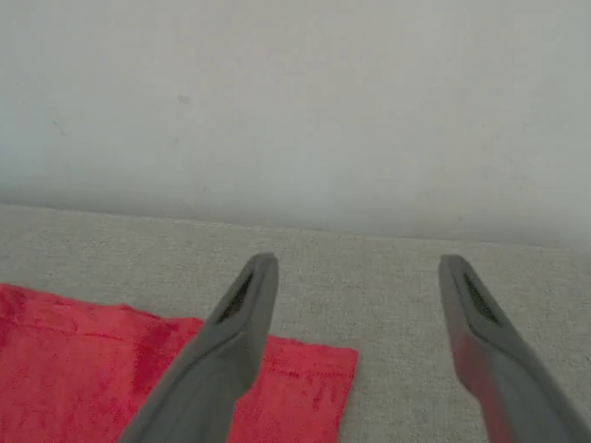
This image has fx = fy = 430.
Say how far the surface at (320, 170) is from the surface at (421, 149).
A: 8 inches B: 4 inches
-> B
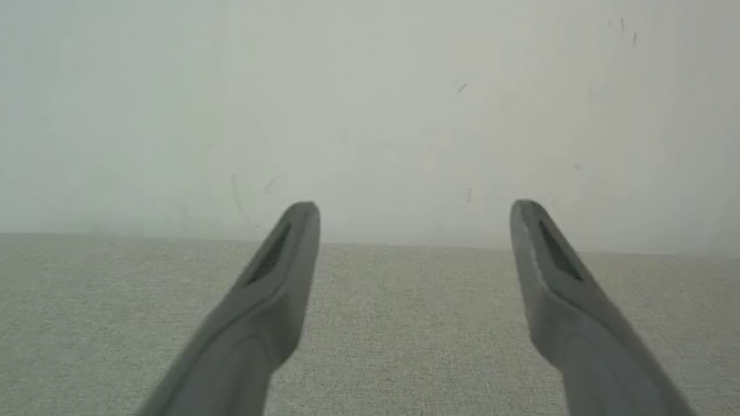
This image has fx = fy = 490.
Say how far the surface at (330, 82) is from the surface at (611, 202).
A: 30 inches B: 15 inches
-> B
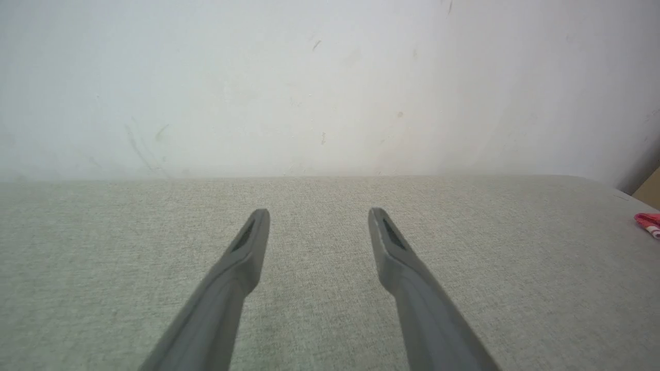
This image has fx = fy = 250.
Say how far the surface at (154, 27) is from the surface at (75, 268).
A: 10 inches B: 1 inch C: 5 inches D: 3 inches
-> A
